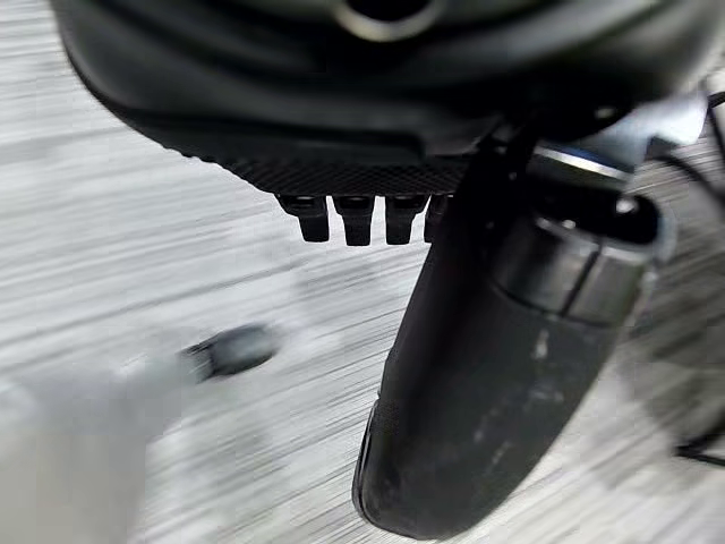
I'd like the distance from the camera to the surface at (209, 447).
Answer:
53.2 cm
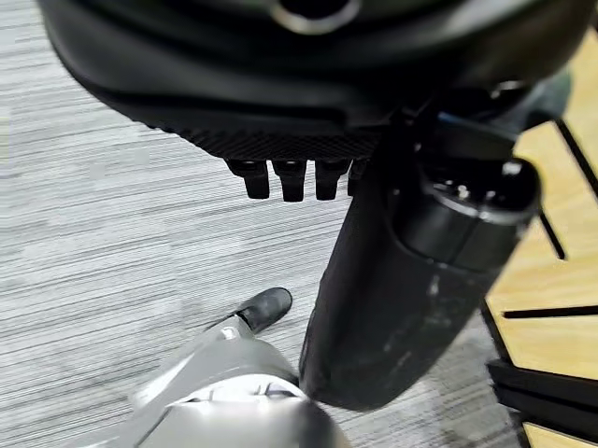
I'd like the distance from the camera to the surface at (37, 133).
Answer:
65.2 cm
